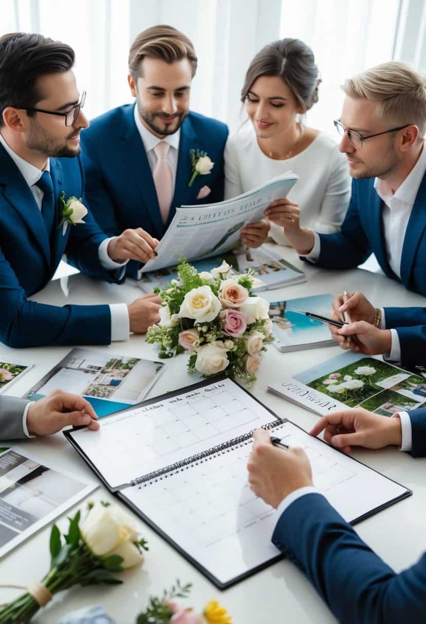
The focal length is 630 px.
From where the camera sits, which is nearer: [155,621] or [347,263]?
[155,621]

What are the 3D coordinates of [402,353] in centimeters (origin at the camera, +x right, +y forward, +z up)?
(51, 170, -11)

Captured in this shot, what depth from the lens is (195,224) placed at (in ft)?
6.57

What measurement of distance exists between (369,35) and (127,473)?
3.40m

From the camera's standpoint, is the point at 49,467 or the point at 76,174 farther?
the point at 76,174

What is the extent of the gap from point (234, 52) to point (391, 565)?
3.05 m

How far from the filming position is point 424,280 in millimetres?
2035

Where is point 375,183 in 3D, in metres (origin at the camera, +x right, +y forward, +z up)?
(0.54, 2.10, 0.42)

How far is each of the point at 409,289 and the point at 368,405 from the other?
0.75 meters

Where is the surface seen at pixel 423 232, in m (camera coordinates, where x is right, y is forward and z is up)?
(0.66, 1.98, 0.25)

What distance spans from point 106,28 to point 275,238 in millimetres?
1427

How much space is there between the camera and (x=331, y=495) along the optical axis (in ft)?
3.93

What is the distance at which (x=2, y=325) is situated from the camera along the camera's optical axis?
1.70 meters

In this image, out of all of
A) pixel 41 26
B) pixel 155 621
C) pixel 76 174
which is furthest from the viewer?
pixel 41 26

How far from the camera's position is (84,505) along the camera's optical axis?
3.85 feet

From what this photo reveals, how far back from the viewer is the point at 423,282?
6.71 feet

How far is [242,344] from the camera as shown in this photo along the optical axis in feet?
5.11

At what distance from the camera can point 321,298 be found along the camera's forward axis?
2043mm

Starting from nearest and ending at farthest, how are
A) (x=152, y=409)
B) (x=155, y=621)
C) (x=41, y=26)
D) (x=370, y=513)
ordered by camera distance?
(x=155, y=621)
(x=370, y=513)
(x=152, y=409)
(x=41, y=26)

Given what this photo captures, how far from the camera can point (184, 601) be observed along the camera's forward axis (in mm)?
986

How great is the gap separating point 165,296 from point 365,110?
35.2 inches

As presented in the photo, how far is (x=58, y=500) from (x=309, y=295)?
1.17 meters

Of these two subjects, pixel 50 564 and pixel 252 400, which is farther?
pixel 252 400
